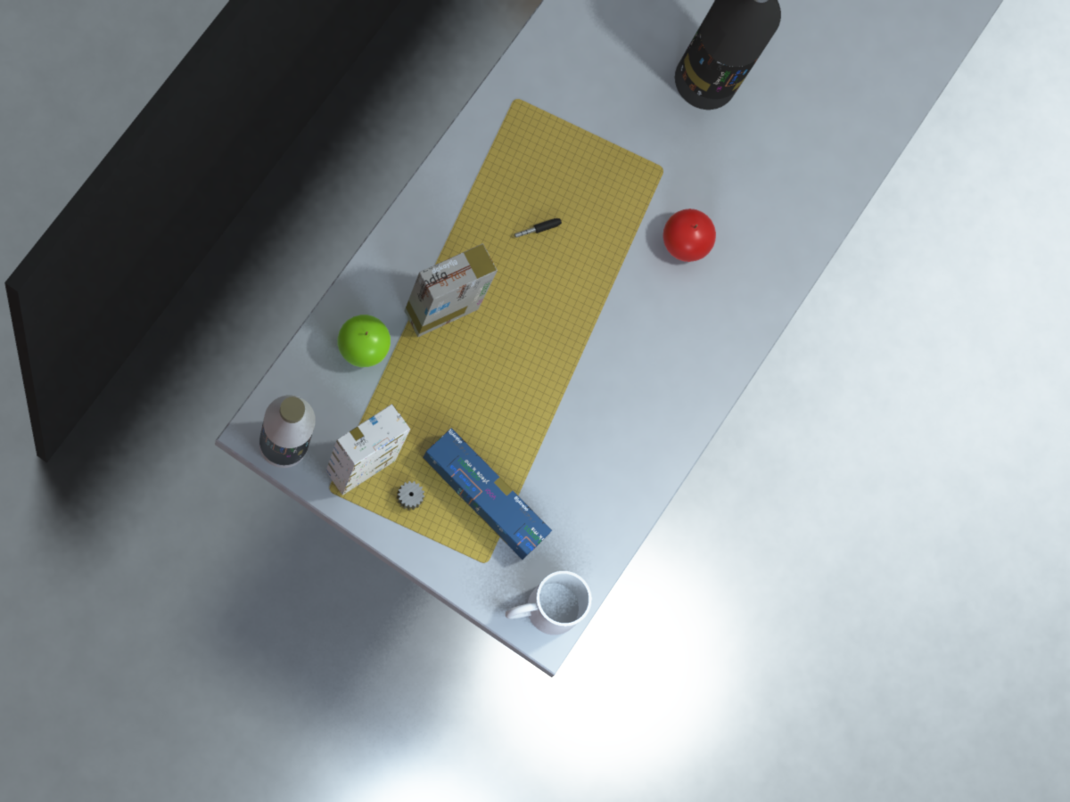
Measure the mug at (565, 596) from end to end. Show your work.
Actual span ≈ 8.4 cm
Edges: (533, 624), (584, 581)
Span in the image = √((584 - 533)² + (624 - 581)²) = 67 px
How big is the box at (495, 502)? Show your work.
Actual span ≈ 18.3 cm
Edges: (436, 442), (537, 545)
Span in the image = √((537 - 436)² + (545 - 442)²) = 144 px
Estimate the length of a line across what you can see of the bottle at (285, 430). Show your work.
Actual span ≈ 6.1 cm
Edges: (262, 425), (310, 437)
Span in the image = √((310 - 262)² + (437 - 425)²) = 49 px
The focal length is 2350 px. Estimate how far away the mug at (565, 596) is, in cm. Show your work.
Depth = focal length × actual span / span in the image = 2350 × 8.4 / 67 = 294.6 cm
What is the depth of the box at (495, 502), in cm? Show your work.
Depth = focal length × actual span / span in the image = 2350 × 18.3 / 144 = 298.6 cm
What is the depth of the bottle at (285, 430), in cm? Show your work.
Depth = focal length × actual span / span in the image = 2350 × 6.1 / 49 = 292.6 cm
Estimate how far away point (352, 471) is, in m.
2.87
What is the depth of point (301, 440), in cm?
287.4
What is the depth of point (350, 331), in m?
3.00
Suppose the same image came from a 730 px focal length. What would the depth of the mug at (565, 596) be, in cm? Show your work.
Depth = focal length × actual span / span in the image = 730 × 8.4 / 67 = 91.5 cm
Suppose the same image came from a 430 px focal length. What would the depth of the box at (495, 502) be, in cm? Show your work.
Depth = focal length × actual span / span in the image = 430 × 18.3 / 144 = 54.6 cm
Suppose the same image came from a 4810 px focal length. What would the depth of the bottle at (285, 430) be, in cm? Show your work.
Depth = focal length × actual span / span in the image = 4810 × 6.1 / 49 = 598.8 cm
